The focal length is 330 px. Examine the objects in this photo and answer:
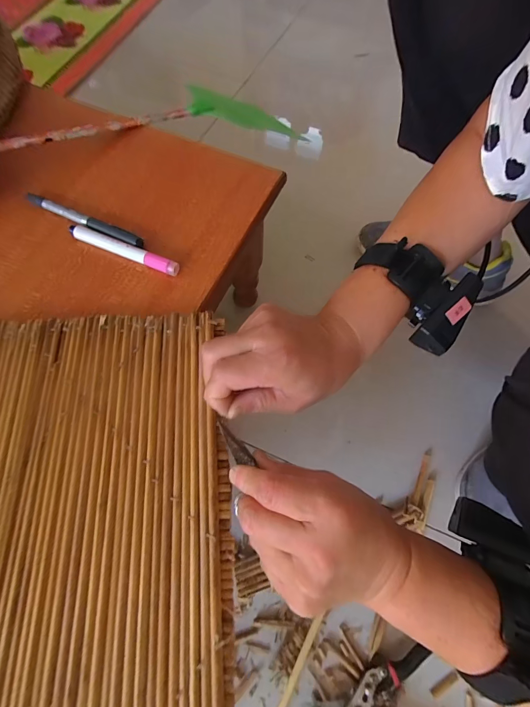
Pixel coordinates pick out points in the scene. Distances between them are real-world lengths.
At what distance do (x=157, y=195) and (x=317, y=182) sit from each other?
1.794ft

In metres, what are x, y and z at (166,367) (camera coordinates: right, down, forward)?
(-0.079, 0.011, 0.268)

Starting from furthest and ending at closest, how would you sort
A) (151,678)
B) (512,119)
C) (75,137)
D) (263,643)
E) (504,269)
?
1. (504,269)
2. (263,643)
3. (75,137)
4. (512,119)
5. (151,678)

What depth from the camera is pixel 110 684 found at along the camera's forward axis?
195 millimetres

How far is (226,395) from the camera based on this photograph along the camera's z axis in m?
0.230

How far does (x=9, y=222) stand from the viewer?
13.11 inches

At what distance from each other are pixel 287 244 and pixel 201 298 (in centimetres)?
59.1

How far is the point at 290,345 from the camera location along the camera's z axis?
0.744ft

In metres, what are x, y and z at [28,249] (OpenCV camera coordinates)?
(-0.226, -0.099, 0.319)

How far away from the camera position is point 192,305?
298mm

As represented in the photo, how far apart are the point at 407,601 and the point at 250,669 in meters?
0.295

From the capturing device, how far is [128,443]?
0.796 ft

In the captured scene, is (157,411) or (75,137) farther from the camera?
(75,137)

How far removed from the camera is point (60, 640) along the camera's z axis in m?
0.205

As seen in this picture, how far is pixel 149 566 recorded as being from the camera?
0.715 ft

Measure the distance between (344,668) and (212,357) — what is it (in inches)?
16.29

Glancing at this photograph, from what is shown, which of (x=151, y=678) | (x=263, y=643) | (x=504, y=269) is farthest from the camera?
(x=504, y=269)

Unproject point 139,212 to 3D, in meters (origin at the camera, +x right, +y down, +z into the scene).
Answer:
(-0.127, -0.144, 0.339)

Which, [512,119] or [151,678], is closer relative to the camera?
[151,678]

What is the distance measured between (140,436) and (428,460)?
15.95 inches

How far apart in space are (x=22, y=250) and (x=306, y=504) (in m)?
0.341

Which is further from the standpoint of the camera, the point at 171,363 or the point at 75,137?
the point at 75,137

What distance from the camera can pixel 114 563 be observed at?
218 millimetres
